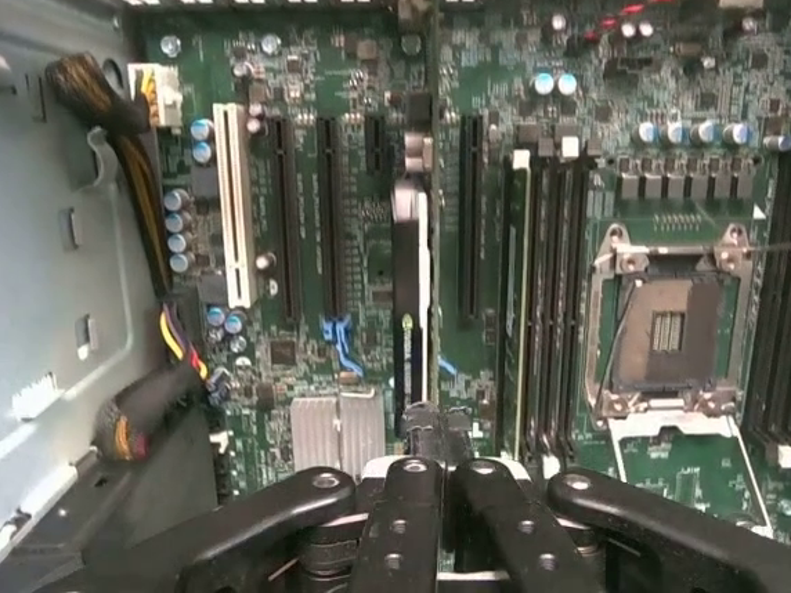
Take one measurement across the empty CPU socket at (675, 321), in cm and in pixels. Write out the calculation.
True size ≈ 7.5 cm
Opposite edges: (588, 320), (741, 323)
Size in pixels = √((741 − 588)² + (323 − 320)²) = 153 px
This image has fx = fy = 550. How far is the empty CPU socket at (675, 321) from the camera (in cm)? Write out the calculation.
Distance from the camera = focal length × true size / size in pixels = 550 × 7.5 / 153 = 27.0 cm
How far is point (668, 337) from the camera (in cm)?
25.9
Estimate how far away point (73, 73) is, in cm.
16.4
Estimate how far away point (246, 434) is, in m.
0.267
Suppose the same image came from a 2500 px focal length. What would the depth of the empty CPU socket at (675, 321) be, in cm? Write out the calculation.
Distance from the camera = focal length × true size / size in pixels = 2500 × 7.5 / 153 = 122.5 cm
